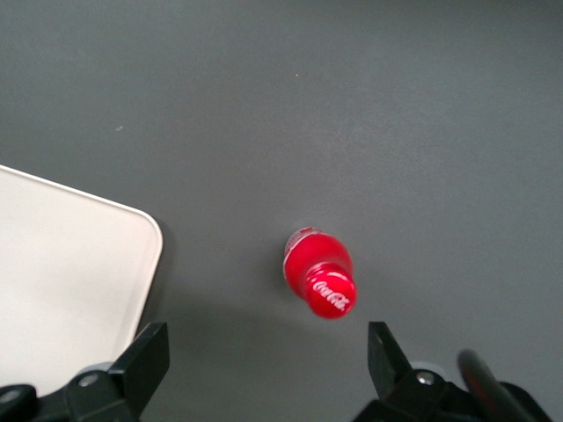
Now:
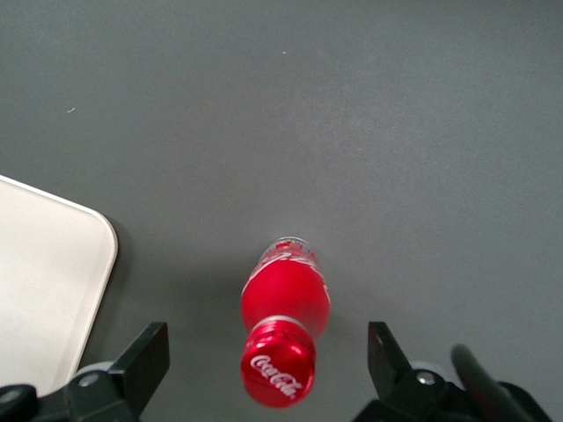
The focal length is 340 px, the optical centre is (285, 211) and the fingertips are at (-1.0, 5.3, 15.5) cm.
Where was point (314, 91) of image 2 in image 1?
[323, 105]
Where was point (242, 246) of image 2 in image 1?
[269, 236]
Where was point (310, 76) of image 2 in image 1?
[319, 93]
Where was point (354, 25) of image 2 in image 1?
[353, 51]
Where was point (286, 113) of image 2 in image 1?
[300, 124]
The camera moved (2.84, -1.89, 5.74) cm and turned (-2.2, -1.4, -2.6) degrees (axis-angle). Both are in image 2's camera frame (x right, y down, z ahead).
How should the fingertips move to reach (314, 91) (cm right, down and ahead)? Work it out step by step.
Same point in image 1: (323, 105)
Lens distortion: small
With the camera's turn undone = (323, 105) rotated by (2.2, 1.4, 2.6) degrees = (337, 92)
Disparity in x = 337 - 314 = 23 px
Pixels from centre = 337 - 285 = 52 px
Depth = (focal length · move right - pixels from centre · move ahead) / disparity = (340 · 2.84 - 52 · 5.74) / 23 = (965.6 - 298.48) / 23 = 667.12 / 23 = 29.0 cm
Right of the camera = (x - centre x) · depth / focal length = (314 - 285) · 29.0 / 340 = 2.5 cm
Down from the camera = (y - centre y) · depth / focal length = (91 - 211) · 29.0 / 340 = -10.2 cm
Offset = (right, down, depth) - fingertips = (2.5, -10.2, 29.0) - (-1.0, 5.3, 15.5) = (3.5, -15.5, 13.5) cm
Between the fingers? no
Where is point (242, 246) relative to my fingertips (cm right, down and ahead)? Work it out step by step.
Same point in image 1: (269, 236)
Lens distortion: small
With the camera's turn undone = (269, 236) rotated by (2.2, 1.4, 2.6) degrees = (277, 222)
Disparity in x = 277 - 242 = 35 px
Pixels from centre = 277 - 285 = -8 px
Depth = (focal length · move right - pixels from centre · move ahead) / disparity = (340 · 2.84 - (-8) · 5.74) / 35 = (965.6 - (-45.92)) / 35 = 1011.52 / 35 = 28.9 cm
Right of the camera = (x - centre x) · depth / focal length = (242 - 285) · 28.9 / 340 = -3.7 cm
Down from the camera = (y - centre y) · depth / focal length = (246 - 211) · 28.9 / 340 = 3.0 cm
Offset = (right, down, depth) - fingertips = (-3.7, 3.0, 28.9) - (-1.0, 5.3, 15.5) = (-2.7, -2.3, 13.4) cm
Between the fingers? no
